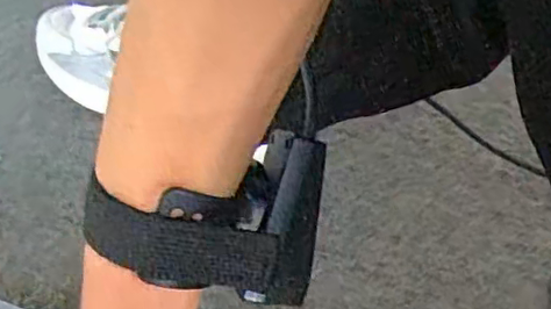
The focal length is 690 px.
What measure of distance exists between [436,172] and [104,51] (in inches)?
12.46

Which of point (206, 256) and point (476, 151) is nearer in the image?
point (206, 256)

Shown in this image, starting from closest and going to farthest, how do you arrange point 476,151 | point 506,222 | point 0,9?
point 506,222
point 476,151
point 0,9

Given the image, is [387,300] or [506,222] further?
[506,222]

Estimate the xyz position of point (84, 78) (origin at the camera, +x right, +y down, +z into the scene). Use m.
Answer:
(-0.177, -0.070, 0.649)

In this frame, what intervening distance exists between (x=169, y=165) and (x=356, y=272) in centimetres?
33.4

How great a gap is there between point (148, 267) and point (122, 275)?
1.0 centimetres

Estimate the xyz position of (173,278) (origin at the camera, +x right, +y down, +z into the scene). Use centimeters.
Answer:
(-3.5, 4.2, 23.5)

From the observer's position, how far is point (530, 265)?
53.7cm

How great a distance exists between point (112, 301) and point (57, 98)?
48.6 cm

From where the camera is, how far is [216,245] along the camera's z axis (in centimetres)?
23.1

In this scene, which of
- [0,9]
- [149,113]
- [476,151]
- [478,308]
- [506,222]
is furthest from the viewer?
[0,9]

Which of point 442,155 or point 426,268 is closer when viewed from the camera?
point 426,268

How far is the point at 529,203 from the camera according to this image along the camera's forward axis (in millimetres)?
589

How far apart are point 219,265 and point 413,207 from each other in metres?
0.374

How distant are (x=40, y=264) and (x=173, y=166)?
35.3cm

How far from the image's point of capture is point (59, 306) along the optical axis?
0.505 m

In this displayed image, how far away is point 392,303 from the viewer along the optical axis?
0.508 metres

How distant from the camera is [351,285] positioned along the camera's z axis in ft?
1.708

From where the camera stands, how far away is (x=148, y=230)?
227 millimetres

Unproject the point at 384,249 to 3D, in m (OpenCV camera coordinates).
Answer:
(0.087, 0.076, 0.546)

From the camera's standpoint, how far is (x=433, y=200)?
0.589 m

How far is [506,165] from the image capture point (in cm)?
61.4
